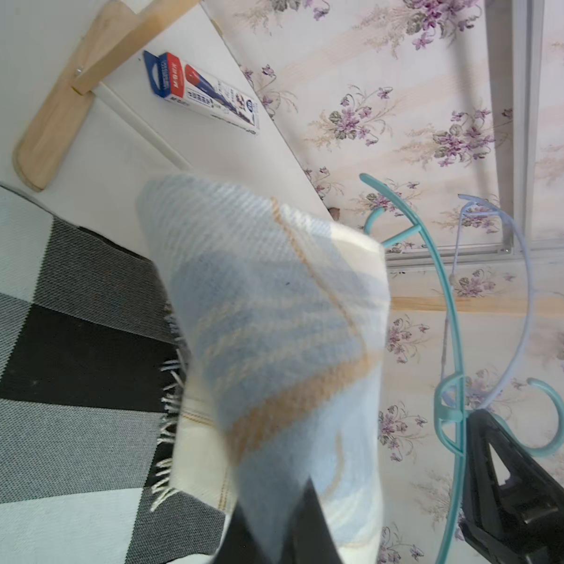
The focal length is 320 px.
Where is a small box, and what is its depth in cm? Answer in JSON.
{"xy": [185, 85], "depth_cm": 40.7}
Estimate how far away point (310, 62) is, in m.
0.53
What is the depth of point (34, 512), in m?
0.27
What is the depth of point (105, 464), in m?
0.31
